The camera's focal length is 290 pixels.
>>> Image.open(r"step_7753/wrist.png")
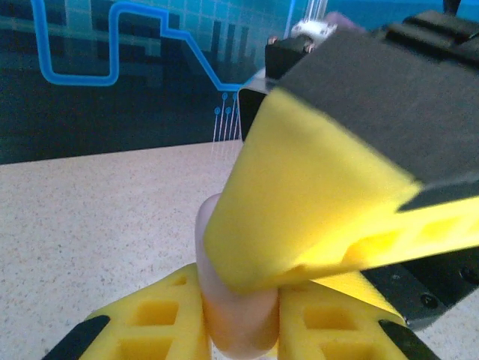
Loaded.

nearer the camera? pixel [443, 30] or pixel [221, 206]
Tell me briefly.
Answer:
Pixel [221, 206] is closer to the camera.
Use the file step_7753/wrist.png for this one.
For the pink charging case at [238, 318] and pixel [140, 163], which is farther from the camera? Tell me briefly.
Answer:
My answer is pixel [140, 163].
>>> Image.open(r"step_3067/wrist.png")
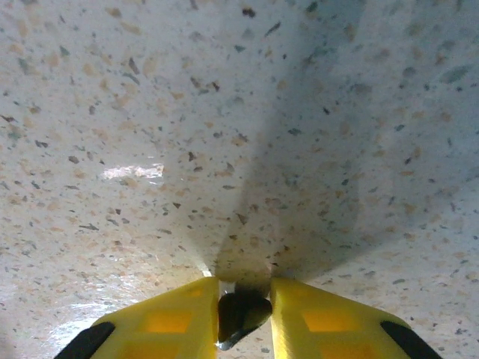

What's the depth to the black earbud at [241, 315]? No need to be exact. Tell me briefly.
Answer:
90 mm.
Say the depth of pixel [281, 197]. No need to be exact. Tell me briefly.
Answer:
It's about 72 mm away.
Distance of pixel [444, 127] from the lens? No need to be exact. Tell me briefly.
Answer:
Somewhere near 58 mm.
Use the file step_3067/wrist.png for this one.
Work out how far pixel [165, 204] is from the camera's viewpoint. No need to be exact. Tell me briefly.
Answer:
It's roughly 76 mm from the lens.
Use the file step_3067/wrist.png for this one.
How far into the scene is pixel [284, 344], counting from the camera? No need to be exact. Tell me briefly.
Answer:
The depth is 65 mm.
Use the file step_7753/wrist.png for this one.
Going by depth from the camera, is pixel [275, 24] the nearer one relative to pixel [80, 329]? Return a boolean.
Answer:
false
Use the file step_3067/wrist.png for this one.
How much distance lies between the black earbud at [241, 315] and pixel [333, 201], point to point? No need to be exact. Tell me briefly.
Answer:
My estimate is 46 mm.
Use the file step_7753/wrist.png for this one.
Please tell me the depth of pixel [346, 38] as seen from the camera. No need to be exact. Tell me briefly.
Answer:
Approximately 68 mm.
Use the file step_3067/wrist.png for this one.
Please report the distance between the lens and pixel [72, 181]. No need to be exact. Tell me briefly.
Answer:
Looks like 75 mm.
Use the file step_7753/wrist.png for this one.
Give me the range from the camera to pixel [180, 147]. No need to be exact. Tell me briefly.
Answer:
It's roughly 733 mm from the lens.
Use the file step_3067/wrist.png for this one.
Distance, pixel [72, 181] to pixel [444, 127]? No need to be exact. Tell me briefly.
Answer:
Close to 86 mm.
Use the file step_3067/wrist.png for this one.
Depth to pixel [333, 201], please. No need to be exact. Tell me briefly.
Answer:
71 mm, roughly.
